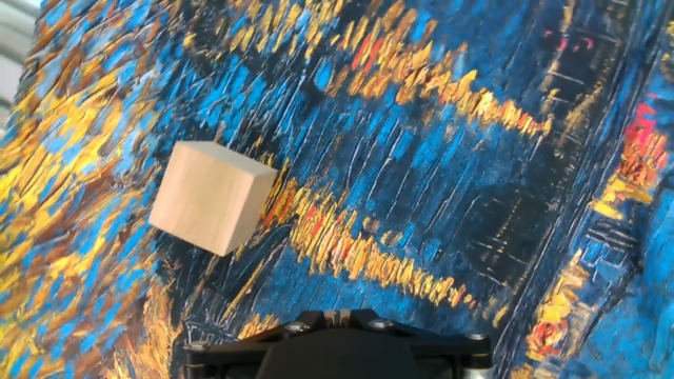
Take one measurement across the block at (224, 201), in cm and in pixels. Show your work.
Physical size ≈ 7.5 cm
Opposite edges: (163, 177), (259, 215)
Size in the image = sqrt((259 - 163)^2 + (215 - 177)^2) = 103 px
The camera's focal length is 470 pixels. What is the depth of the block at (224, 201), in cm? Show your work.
Distance = focal length * physical size / size in the image = 470 * 7.5 / 103 = 34.2 cm
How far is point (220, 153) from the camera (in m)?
0.346
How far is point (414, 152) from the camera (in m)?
0.358
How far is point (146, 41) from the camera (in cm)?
37.8
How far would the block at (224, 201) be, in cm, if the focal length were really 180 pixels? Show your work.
Distance = focal length * physical size / size in the image = 180 * 7.5 / 103 = 13.1 cm
